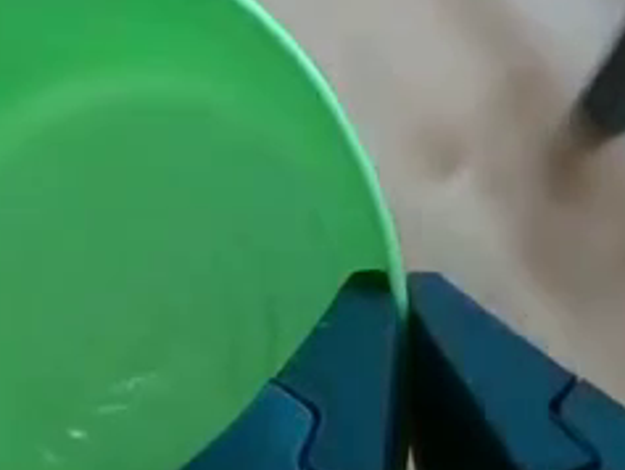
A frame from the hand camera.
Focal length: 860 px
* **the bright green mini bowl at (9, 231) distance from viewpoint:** 15.5 centimetres.
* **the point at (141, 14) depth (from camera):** 13.4 centimetres.
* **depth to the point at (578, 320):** 31.5 centimetres.
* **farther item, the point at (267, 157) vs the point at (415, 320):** The point at (267, 157).
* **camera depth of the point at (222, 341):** 15.0 centimetres.
